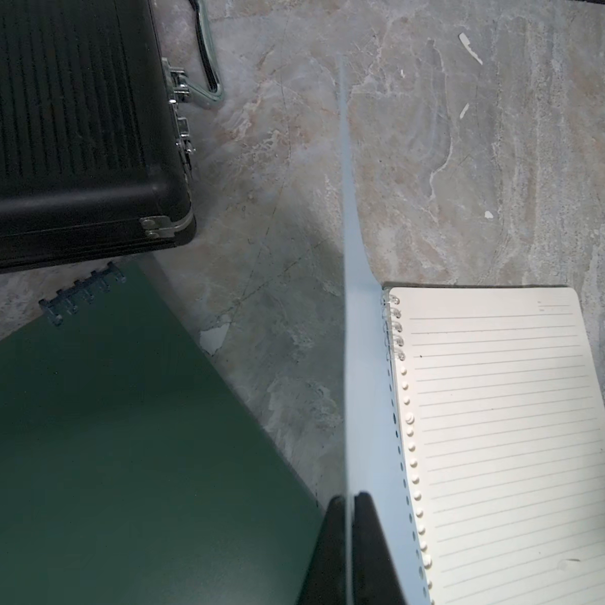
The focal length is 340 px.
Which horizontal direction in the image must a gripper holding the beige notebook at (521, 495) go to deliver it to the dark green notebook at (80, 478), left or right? Left
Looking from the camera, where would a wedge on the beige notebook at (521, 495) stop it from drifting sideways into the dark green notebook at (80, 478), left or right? Left
